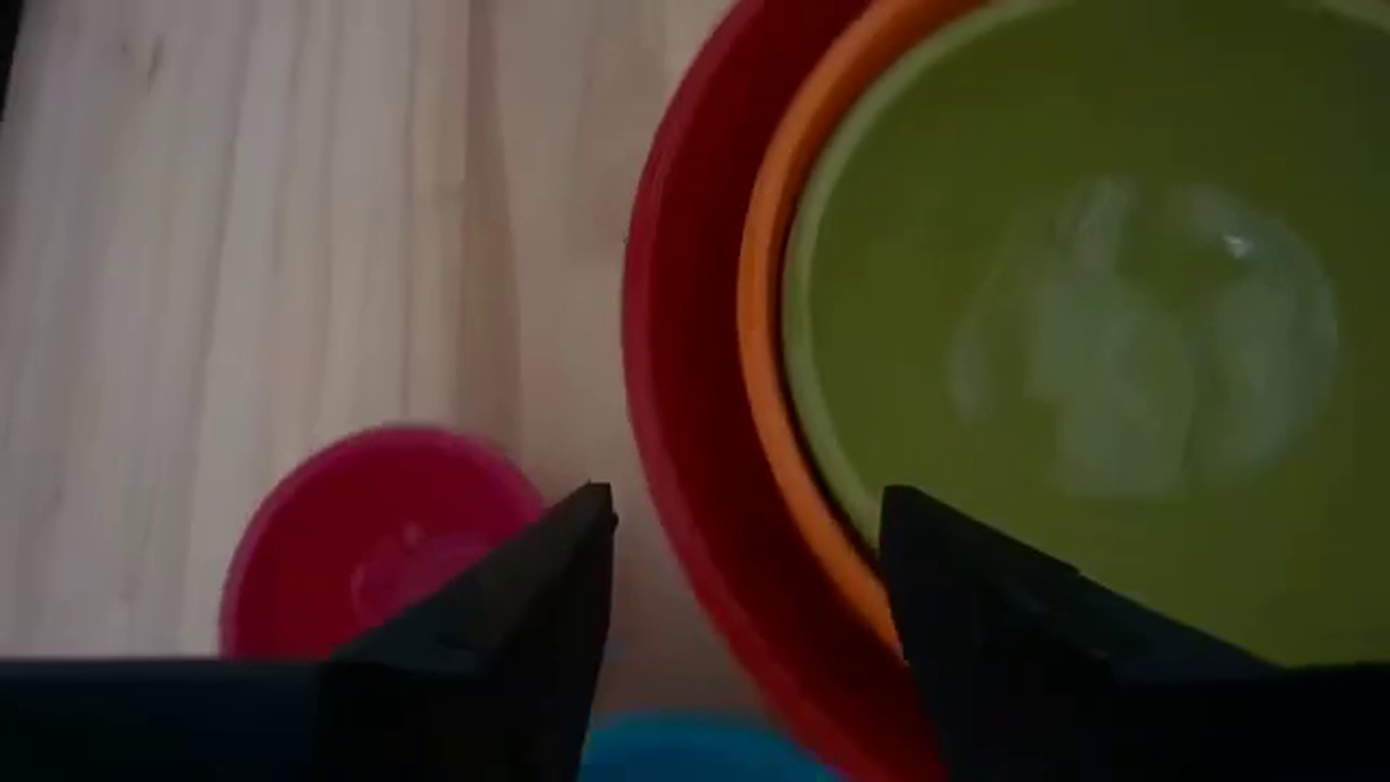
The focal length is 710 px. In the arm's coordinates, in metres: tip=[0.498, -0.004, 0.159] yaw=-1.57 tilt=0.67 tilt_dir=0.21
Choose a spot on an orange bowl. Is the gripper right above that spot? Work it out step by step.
Orange bowl: pixel (798, 137)
Spot straight below the gripper: (785, 552)
Offset right in the picture ≈ 0.008 m
Offset up in the picture ≈ 0.101 m
Picture right, in the arm's axes = (cos(yaw), sin(yaw)) = (cos(-1.57), sin(-1.57)) = (0.001, -1.000)
Picture up, in the arm's axes = (-sin(yaw), cos(yaw)) = (1.000, 0.001)
Move = offset right × picture right + offset up × picture up = 0.008 × (0.001, -1.000) + 0.101 × (1.000, 0.001) = (0.101, -0.008) m
New position = tip + move = (0.498, -0.004) + (0.101, -0.008) = (0.599, -0.012) m
Distance to move = √(0.101² + (-0.008)²) = 0.101 m
Lined up (within 0.02 m)? 0.101 ≥ 0.02, so no
